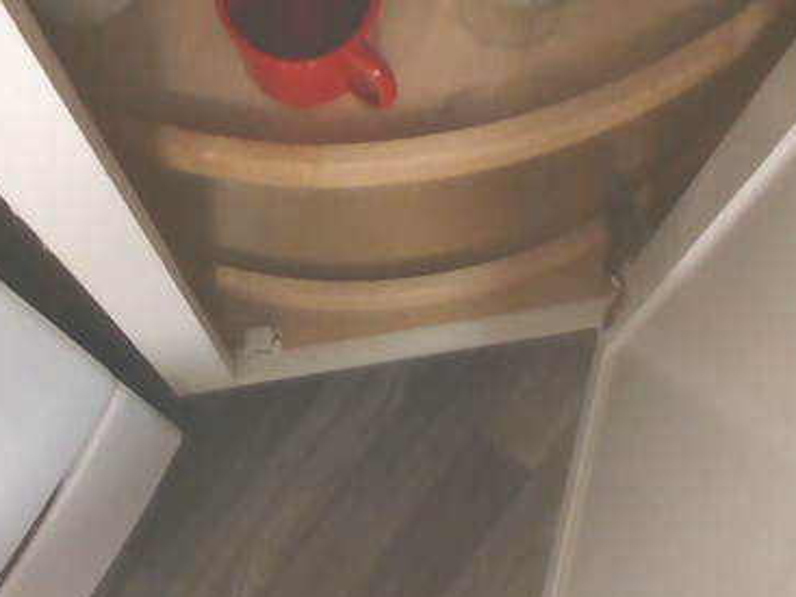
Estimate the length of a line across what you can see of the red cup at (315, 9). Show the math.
Physical size ≈ 8.4 cm
Endpoints: (222, 21), (379, 1)
Apparent size = sqrt((379 - 222)^2 + (21 - 1)^2) = 158 px
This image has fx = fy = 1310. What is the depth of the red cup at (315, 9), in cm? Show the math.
Distance = focal length * physical size / apparent size = 1310 * 8.4 / 158 = 69.6 cm
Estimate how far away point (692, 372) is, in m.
0.663
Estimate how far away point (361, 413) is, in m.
1.170
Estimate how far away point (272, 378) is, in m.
1.099
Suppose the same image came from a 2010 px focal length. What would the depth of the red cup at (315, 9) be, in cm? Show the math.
Distance = focal length * physical size / apparent size = 2010 * 8.4 / 158 = 106.9 cm
